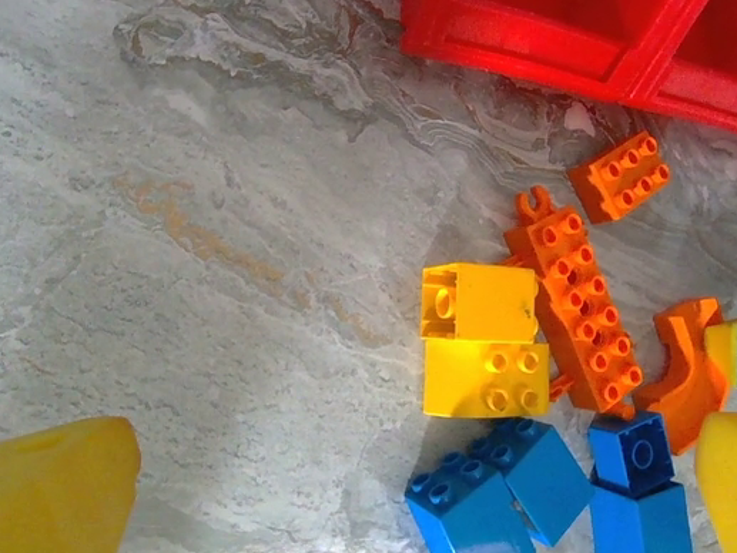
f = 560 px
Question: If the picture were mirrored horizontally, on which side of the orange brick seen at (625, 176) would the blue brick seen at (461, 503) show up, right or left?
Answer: Right.

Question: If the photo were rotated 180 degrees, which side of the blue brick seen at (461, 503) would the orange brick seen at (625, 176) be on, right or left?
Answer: Left.

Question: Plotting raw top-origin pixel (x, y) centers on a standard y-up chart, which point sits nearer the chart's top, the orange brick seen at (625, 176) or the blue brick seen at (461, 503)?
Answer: The blue brick.

